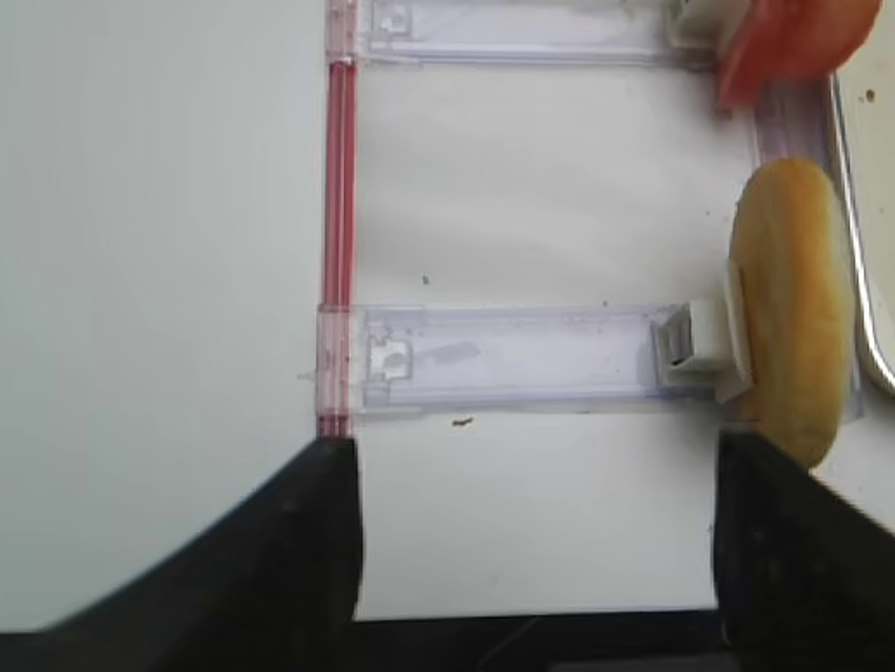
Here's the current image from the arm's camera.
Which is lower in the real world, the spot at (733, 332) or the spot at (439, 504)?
Of the spot at (733, 332) and the spot at (439, 504), the spot at (439, 504) is lower.
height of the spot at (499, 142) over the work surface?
Measured up from the work surface, the spot at (499, 142) is at 0.0 cm.
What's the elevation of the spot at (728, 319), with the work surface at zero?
The spot at (728, 319) is 4.7 cm above the work surface.
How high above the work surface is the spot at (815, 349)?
Measured up from the work surface, the spot at (815, 349) is at 9.6 cm.
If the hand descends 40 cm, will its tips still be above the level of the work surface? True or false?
False
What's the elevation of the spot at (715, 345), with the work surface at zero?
Measured up from the work surface, the spot at (715, 345) is at 4.6 cm.
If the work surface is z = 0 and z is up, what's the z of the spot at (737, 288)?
Measured up from the work surface, the spot at (737, 288) is at 5.1 cm.
